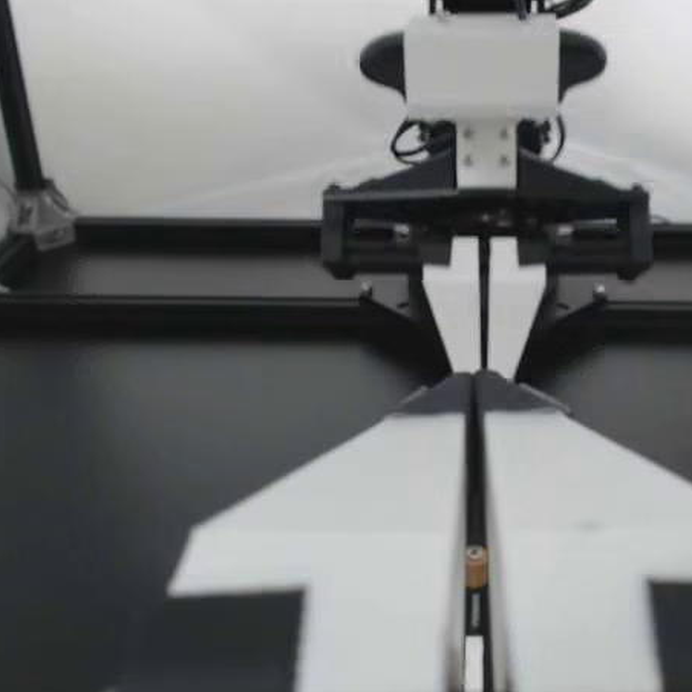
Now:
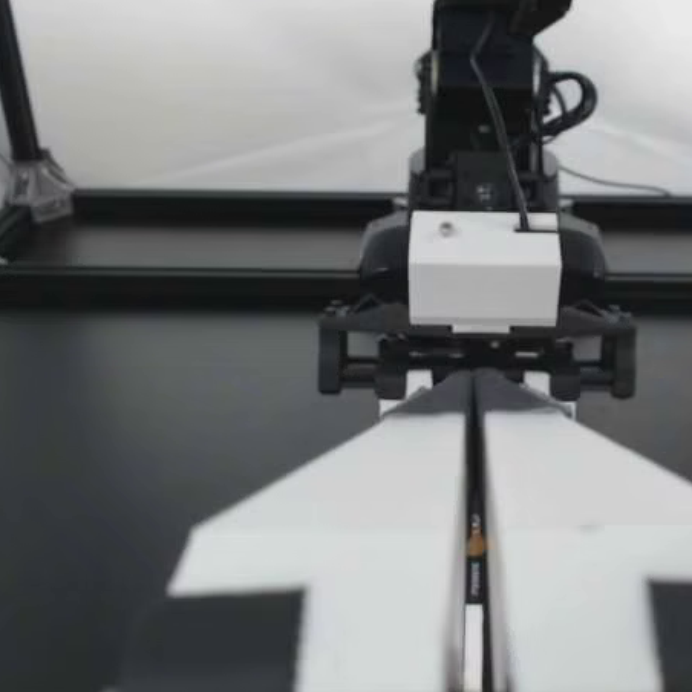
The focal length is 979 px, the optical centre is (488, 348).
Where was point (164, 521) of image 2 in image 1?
[165, 551]
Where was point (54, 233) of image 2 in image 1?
[57, 262]
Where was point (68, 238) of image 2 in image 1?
[71, 266]
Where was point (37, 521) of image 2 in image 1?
[38, 551]
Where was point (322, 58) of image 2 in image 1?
[323, 88]
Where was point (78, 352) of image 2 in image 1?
[80, 381]
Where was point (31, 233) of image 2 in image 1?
[34, 262]
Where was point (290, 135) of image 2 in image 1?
[291, 163]
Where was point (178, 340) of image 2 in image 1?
[179, 369]
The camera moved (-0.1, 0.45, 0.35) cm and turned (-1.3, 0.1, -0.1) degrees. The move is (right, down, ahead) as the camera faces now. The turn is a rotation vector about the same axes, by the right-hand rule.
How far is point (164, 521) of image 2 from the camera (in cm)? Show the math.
Same point in image 1: (165, 551)
Lens distortion: small
With the camera's turn undone = (165, 551) rotated by (1.3, -0.1, 0.1) degrees = (164, 527)
Disparity in y = 527 - 521 = 6 px, too small to triangulate
Depth ~ 53.8 cm
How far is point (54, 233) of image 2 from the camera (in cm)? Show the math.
Same point in image 1: (57, 262)
Lens distortion: small
With the camera's turn undone = (57, 262) rotated by (1.3, -0.1, 0.1) degrees = (54, 239)
Disparity in y = 239 - 233 = 6 px, too small to triangulate
Depth ~ 88.3 cm
